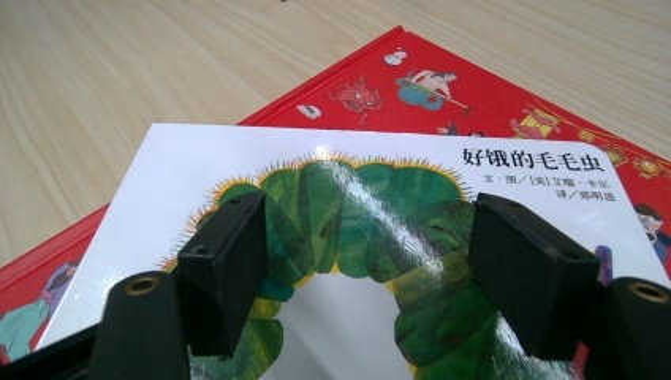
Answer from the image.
Which of the surface at <214, 198> and the surface at <398, 27> is at the greater distance from the camera? I think the surface at <398, 27>.
From this vantage point, how far off is the white book at <348, 208> in mm? A rough figure will do. 115 mm or so.
From the camera's point of view, is the surface at <426, 219> more than 70 mm away? Answer yes or no. Yes.
camera to the surface at <65, 171> distance pls
Use mm. A rough figure will do. That's 161 mm.
What's the straight distance from the surface at <584, 86> over to the white book at <348, 208> in mm? A rough figure will do. Looks like 158 mm.
Depth estimate for the surface at <448, 344>, please. Use mm. A rough figure will do. Estimated at 92 mm.
